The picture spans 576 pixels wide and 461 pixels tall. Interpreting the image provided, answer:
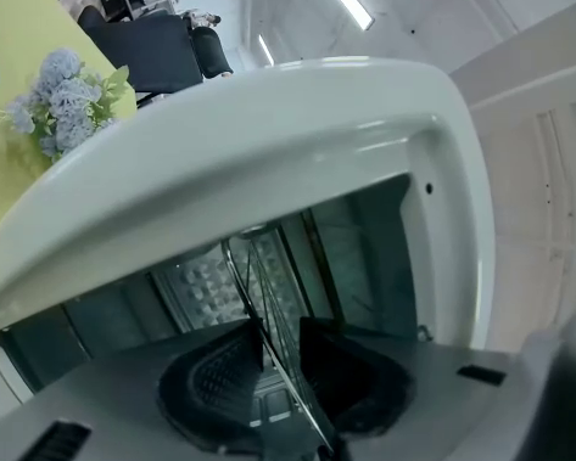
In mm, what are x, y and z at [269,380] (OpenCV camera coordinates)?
(-34, 302, 311)

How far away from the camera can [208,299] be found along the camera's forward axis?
0.280m

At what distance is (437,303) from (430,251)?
0.020 metres

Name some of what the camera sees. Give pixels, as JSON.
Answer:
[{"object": "wire rack", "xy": [266, 292]}]

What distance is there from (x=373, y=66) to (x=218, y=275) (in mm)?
304

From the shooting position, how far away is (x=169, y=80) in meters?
0.566

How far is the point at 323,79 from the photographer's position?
0.101 ft

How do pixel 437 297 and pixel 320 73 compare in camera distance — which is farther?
pixel 437 297

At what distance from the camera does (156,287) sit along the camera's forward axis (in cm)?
22.5

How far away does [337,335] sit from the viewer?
0.076 metres

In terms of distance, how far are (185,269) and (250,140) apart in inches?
11.52

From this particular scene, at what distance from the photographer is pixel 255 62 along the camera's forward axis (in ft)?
12.644

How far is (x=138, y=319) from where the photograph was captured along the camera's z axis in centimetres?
20.6

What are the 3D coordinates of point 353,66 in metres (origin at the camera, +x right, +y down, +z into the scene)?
(0.015, -0.036, 0.031)

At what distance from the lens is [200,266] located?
274 millimetres

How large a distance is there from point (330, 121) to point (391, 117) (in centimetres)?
1.6
